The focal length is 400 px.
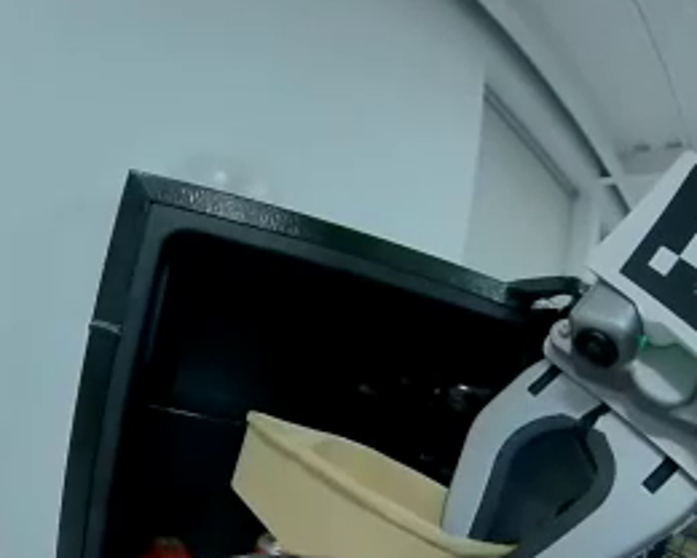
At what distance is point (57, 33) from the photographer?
77.7 cm

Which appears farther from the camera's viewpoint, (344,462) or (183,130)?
(183,130)

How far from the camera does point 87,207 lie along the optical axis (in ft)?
2.687

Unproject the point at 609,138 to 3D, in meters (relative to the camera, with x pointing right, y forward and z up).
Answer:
(1.731, 2.548, 0.967)

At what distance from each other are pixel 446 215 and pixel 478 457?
1561mm

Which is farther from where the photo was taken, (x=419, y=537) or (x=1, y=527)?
(x=1, y=527)

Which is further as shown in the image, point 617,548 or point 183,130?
point 183,130

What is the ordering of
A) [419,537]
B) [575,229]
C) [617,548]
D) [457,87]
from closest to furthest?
[617,548] < [419,537] < [457,87] < [575,229]

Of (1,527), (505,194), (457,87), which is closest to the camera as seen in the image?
(1,527)

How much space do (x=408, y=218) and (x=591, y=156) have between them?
192.5 centimetres

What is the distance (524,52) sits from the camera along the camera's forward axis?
78.04 inches

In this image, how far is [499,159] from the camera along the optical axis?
2.172 m

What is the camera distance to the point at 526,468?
165 mm

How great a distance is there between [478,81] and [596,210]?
60.11 inches

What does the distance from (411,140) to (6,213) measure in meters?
1.319

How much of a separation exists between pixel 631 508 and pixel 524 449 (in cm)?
5.3

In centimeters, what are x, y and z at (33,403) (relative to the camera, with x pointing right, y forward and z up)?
(-71.1, 71.0, -26.2)

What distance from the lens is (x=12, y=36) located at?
707 mm

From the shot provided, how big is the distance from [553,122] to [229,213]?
258.1 cm

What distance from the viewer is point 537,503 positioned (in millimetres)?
164

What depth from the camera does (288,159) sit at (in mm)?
1182

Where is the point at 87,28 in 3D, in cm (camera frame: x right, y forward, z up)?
(-60.3, 82.2, 65.7)

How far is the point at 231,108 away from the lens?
3.508ft
